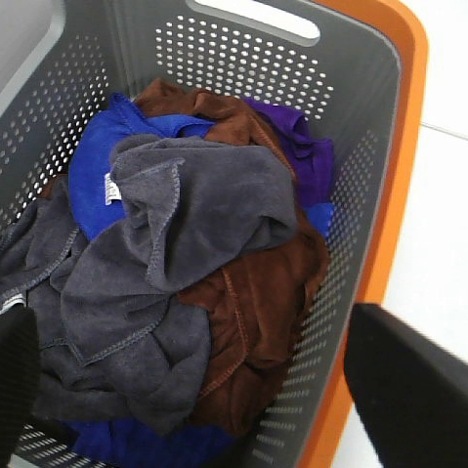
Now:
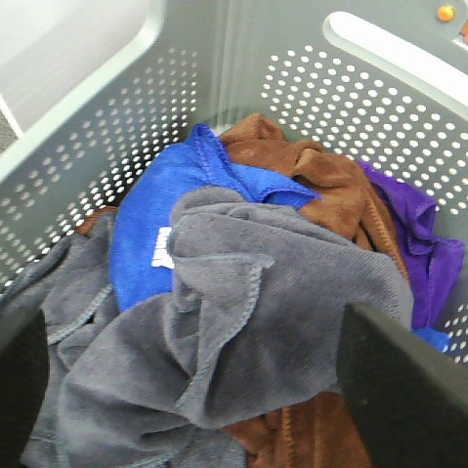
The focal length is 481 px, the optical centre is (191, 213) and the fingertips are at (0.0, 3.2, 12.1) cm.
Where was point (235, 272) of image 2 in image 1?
[162, 177]
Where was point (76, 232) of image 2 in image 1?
[39, 197]
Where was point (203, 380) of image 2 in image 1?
[159, 254]
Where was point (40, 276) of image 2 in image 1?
[20, 235]
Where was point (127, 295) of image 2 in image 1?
[92, 229]
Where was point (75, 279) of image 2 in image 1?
[49, 229]
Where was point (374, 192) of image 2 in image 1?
[257, 116]
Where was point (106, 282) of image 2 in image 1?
[73, 226]
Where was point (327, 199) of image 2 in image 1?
[223, 126]
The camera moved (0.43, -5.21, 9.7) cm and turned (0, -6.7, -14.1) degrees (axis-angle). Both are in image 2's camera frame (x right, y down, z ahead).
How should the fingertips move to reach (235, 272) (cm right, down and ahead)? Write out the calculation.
In image 1: (162, 177)
Lens distortion: small
Corrected for the turn = (162, 177) rotated by (0, 6.7, 14.1) degrees = (227, 178)
Shift in y = 178 - 272 = -94 px
Pixels from centre = 178 - 213 = -35 px
Depth = (focal length × move down - pixels from centre × move ahead) / shift = (481 × (-5.21) - (-35) × 9.7) / (-94) = (-2506.01 - (-339.5)) / (-94) = -2166.51 / (-94) = 23.0 cm
Right of the camera = (x - centre x) × depth / focal length = (235 - 191) × 23.0 / 481 = 2.1 cm
Down from the camera = (y - centre y) × depth / focal length = (272 - 213) × 23.0 / 481 = 2.8 cm
Offset = (right, down, depth) - fingertips = (2.1, 2.8, 23.0) - (0.0, 3.2, 12.1) = (2.1, -0.4, 10.9) cm
Between the fingers? no
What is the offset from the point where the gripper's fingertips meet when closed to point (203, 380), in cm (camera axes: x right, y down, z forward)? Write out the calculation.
In image 1: (159, 254)
Lens distortion: small
Corrected for the turn = (159, 254) rotated by (0, 6.7, 14.1) degrees = (206, 252)
Shift in y = 252 - 380 = -128 px
Pixels from centre = 252 - 213 = 39 px
Depth = (focal length × move down - pixels from centre × move ahead) / shift = (481 × (-5.21) - 39 × 9.7) / (-128) = (-2506.01 - 378.3) / (-128) = -2884.31 / (-128) = 22.5 cm
Right of the camera = (x - centre x) × depth / focal length = (203 - 191) × 22.5 / 481 = 0.6 cm
Down from the camera = (y - centre y) × depth / focal length = (380 - 213) × 22.5 / 481 = 7.8 cm
Offset = (right, down, depth) - fingertips = (0.6, 7.8, 22.5) - (0.0, 3.2, 12.1) = (0.6, 4.6, 10.4) cm
Between the fingers? no
